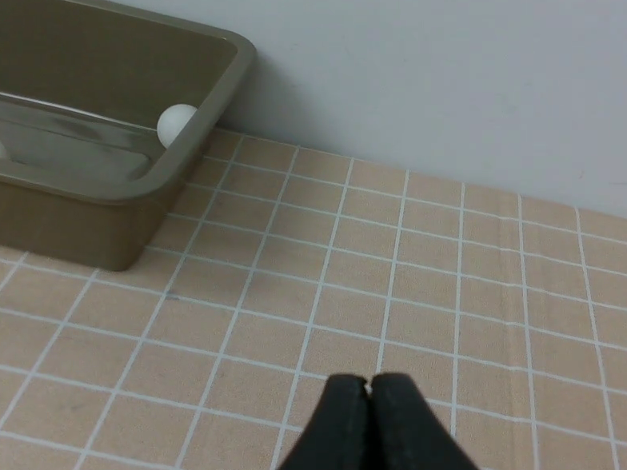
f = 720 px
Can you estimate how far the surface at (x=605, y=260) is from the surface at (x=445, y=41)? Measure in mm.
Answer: 207 mm
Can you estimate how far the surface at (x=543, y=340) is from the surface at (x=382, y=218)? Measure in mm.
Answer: 153 mm
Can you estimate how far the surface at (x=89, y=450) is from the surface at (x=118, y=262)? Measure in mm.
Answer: 130 mm
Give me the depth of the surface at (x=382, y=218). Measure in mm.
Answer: 557 mm
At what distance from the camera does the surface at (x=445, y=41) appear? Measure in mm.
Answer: 541 mm
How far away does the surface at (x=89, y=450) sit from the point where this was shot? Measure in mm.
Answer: 380 mm
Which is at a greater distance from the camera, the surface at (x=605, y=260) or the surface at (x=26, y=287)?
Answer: the surface at (x=605, y=260)
